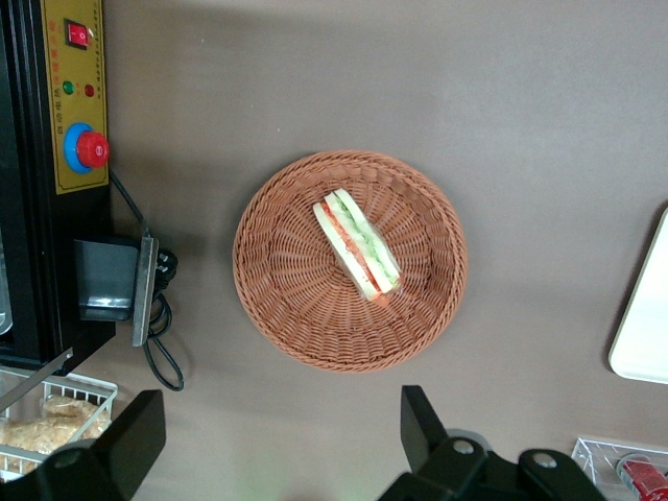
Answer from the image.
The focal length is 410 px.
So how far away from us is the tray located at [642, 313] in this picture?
about 0.552 m
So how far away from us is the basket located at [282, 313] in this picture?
about 0.562 m
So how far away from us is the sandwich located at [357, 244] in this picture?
about 0.458 m
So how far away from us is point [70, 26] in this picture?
about 0.428 m
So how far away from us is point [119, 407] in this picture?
about 0.664 m
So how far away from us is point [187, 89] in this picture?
about 0.508 m
